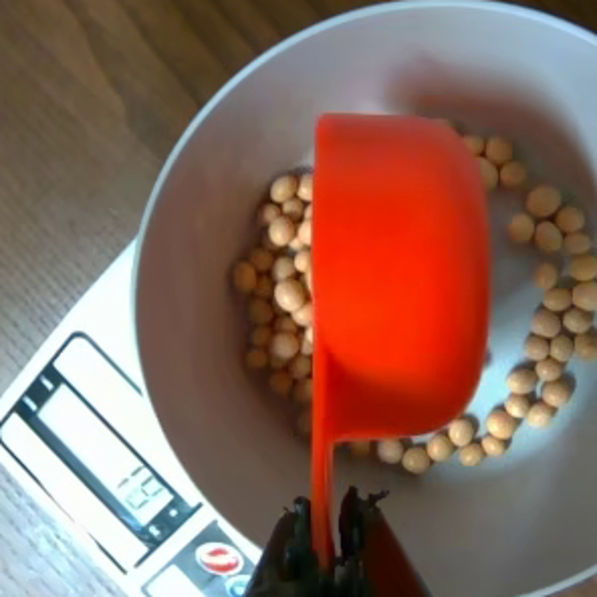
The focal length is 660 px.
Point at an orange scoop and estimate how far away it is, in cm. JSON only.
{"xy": [402, 226], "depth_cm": 10.3}
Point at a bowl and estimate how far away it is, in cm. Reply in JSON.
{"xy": [517, 523], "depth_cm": 14.7}
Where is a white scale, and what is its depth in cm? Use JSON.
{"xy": [73, 432], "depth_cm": 21.4}
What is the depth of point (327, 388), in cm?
10.3
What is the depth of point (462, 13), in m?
0.120
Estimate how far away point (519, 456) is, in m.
0.165
